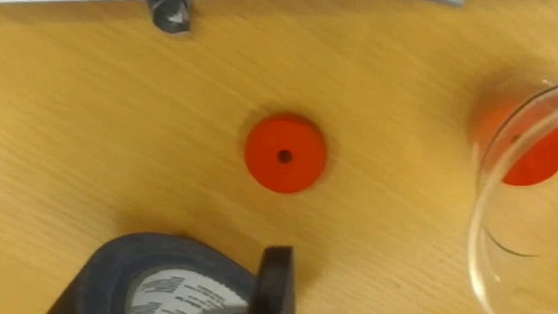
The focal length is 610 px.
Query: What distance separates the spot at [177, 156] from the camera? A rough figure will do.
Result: That's 29 centimetres.
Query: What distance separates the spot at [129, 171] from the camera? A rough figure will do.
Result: That's 30 centimetres.
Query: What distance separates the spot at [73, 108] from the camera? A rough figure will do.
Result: That's 29 centimetres.
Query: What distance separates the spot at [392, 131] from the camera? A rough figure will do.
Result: That's 28 centimetres.
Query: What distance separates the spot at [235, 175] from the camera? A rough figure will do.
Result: That's 29 centimetres.
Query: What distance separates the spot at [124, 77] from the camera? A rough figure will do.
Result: That's 28 centimetres.
